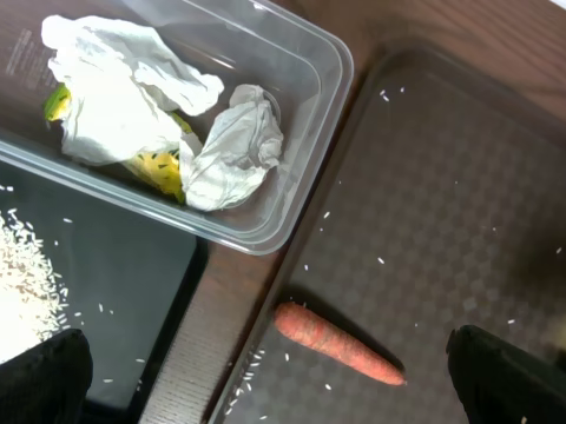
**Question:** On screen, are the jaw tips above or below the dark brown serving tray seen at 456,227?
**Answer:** Below

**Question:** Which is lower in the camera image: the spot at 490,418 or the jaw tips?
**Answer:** The spot at 490,418

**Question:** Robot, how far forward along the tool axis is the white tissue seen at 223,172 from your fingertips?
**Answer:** 174 mm

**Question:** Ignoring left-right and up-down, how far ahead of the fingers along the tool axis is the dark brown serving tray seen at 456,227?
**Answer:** 225 mm

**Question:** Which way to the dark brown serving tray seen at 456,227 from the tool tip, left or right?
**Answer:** Right

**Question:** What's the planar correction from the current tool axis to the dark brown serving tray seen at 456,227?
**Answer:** 167 mm to the right, 88 mm down

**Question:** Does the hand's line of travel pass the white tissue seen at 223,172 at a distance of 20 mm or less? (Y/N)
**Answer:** N

